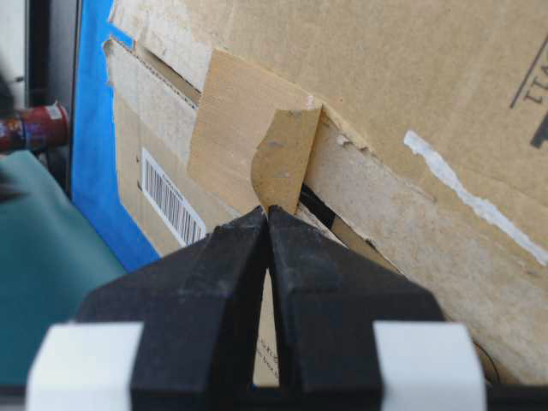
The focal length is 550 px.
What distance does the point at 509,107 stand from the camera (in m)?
0.106

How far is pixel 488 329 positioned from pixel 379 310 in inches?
2.18

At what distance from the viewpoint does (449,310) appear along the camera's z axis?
0.122 m

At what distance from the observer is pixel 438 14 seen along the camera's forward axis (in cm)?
11.5

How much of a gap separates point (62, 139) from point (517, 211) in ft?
2.607

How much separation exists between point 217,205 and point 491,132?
0.366 ft

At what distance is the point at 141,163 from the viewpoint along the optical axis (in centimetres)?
26.1

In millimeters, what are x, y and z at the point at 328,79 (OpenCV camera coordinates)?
(17, -32, 143)

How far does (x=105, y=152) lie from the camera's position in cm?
63.2

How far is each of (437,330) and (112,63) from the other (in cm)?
22.8

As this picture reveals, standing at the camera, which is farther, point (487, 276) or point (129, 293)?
point (487, 276)

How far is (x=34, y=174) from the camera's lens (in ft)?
2.577

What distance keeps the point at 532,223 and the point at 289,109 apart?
0.244ft

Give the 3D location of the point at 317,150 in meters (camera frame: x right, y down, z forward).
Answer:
(0.016, -0.016, 0.165)

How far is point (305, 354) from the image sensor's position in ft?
0.212

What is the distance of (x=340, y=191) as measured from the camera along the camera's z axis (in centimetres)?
14.4

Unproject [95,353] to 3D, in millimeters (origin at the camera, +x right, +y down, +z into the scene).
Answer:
(-20, 18, 64)

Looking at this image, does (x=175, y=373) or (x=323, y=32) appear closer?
(x=175, y=373)

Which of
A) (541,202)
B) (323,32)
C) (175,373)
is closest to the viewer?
(175,373)

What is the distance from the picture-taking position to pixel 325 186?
0.151 metres

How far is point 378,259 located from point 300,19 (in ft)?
0.224

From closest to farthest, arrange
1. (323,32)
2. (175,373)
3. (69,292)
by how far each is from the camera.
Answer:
1. (175,373)
2. (323,32)
3. (69,292)
